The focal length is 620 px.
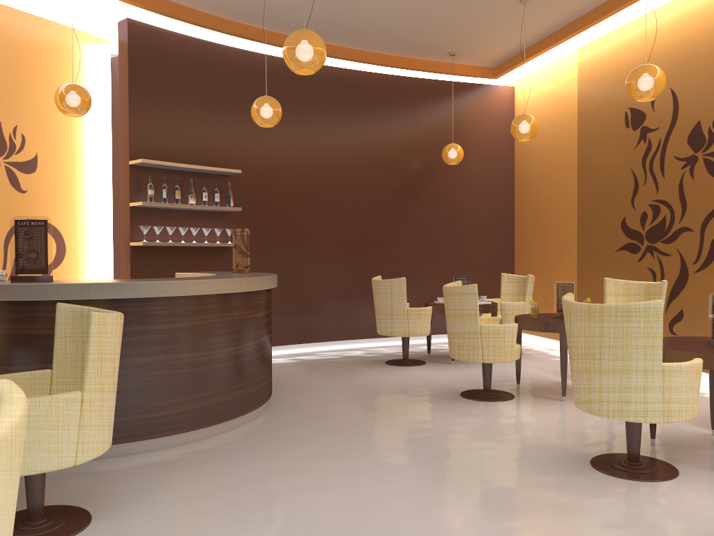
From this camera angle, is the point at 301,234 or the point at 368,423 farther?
the point at 301,234

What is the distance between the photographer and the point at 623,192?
23.4 ft

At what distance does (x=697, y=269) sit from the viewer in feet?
20.1

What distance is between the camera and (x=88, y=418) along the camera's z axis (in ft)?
8.90

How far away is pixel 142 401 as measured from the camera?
12.9 ft

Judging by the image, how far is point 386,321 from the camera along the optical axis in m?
6.97

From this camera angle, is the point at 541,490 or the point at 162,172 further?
the point at 162,172

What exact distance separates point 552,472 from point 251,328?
2.32 meters

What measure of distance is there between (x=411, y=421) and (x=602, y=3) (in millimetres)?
5084

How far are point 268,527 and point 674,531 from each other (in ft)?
6.07

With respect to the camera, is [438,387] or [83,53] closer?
[438,387]

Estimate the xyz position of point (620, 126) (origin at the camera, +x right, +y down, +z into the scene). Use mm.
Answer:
(3044, -1633, 7150)

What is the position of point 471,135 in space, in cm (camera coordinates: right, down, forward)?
(169, -196, 914)

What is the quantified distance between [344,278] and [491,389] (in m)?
3.21

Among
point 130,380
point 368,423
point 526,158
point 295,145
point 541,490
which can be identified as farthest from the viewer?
point 526,158

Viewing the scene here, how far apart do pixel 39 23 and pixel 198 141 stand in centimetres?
199

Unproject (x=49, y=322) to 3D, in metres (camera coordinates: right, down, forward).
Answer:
(-1.85, 0.32, 3.71)

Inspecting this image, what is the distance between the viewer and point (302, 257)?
320 inches

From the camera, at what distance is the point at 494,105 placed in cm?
925

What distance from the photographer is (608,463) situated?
3.68 meters

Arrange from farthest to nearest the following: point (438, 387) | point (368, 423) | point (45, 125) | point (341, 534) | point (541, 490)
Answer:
1. point (45, 125)
2. point (438, 387)
3. point (368, 423)
4. point (541, 490)
5. point (341, 534)

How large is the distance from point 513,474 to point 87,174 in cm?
573

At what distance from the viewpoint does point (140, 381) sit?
391cm
